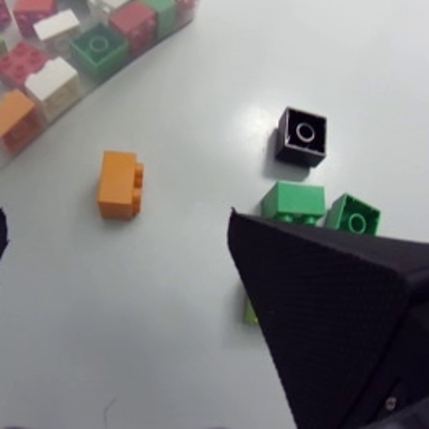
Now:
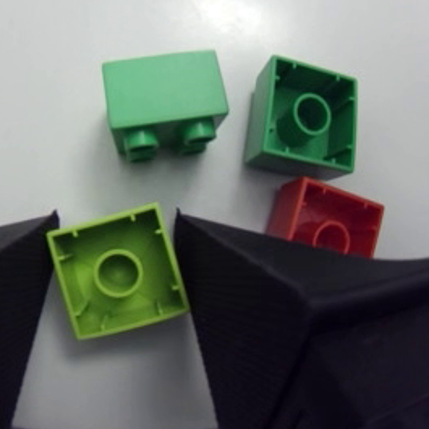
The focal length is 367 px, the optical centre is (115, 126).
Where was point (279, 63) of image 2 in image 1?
[348, 196]
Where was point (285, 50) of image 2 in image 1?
[350, 189]
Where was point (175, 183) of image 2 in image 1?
hidden
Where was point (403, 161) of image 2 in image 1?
hidden
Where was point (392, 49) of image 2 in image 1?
[407, 197]
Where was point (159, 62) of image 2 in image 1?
[302, 185]
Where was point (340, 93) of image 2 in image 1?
[373, 216]
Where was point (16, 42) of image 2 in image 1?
[214, 150]
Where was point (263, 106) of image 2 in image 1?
[337, 215]
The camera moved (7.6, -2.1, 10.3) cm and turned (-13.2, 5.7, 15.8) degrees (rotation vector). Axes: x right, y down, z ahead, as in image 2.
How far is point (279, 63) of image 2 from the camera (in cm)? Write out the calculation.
Same point in image 1: (348, 196)
Lens distortion: too large to triangulate
Depth ≈ 10.6 cm
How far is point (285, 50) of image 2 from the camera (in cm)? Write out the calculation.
Same point in image 1: (350, 189)
Lens distortion: too large to triangulate
Depth ≈ 12.8 cm
